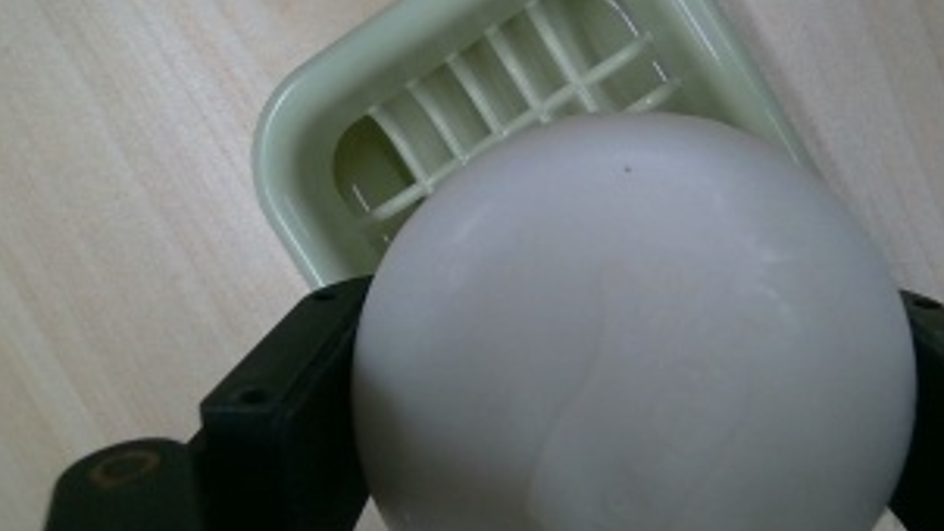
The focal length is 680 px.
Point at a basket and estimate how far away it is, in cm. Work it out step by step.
Position in the image: (357, 98)
Edges: (257, 138), (724, 22)
Size in pixels = √((724 − 257)² + (138 − 22)²) = 481 px
Physical size ≈ 8.1 cm
Distance = focal length × physical size ÷ size in pixels = 680 × 8.1 ÷ 481 = 11.5 cm
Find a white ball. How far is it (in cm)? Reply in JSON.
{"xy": [629, 376], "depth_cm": 6.8}
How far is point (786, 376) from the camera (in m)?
0.068
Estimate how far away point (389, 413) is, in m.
0.074
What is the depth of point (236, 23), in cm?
14.6
